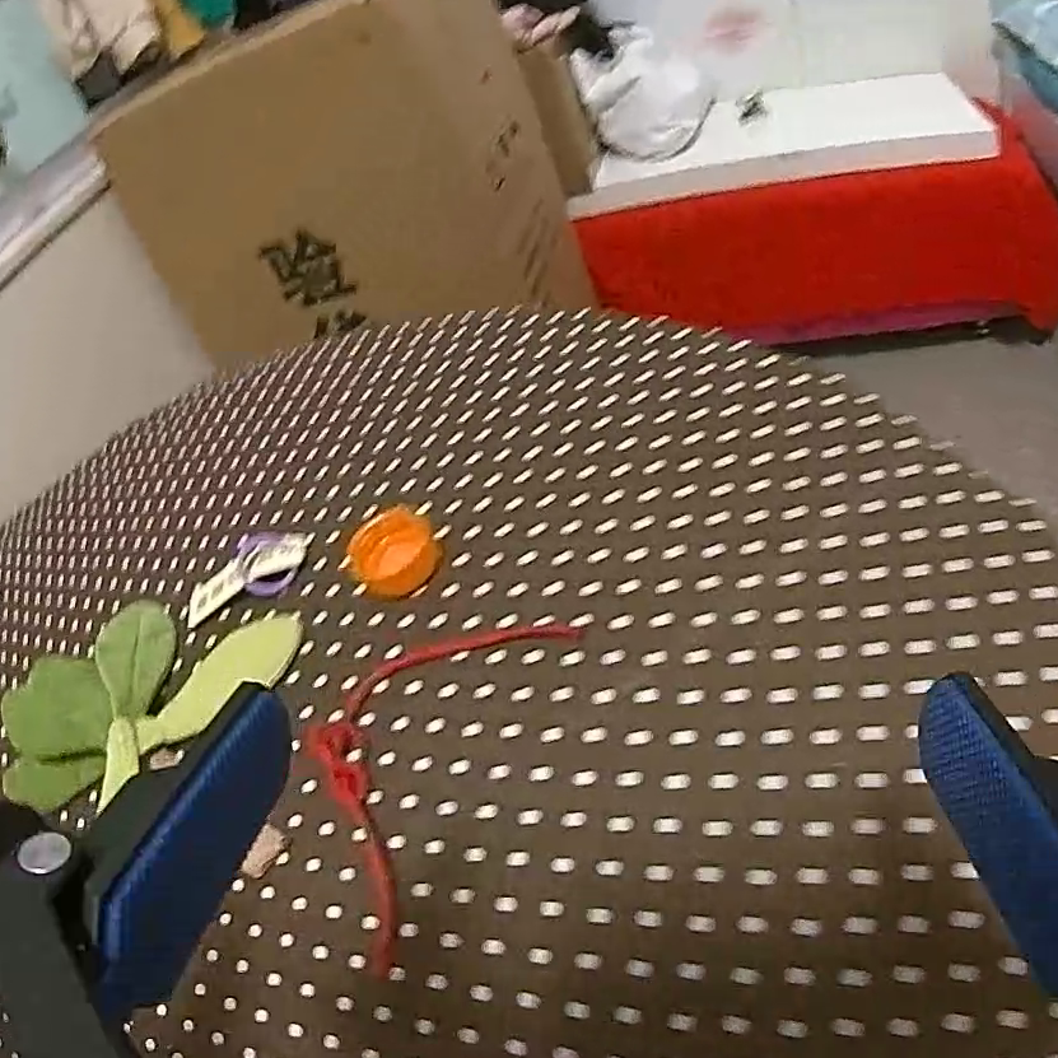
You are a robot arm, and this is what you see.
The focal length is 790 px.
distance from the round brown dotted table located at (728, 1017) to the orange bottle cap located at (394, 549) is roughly 6.9 inches
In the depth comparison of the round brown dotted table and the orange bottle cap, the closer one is the round brown dotted table.
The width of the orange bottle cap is 1.3 inches.
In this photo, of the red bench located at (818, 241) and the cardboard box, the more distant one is the red bench.
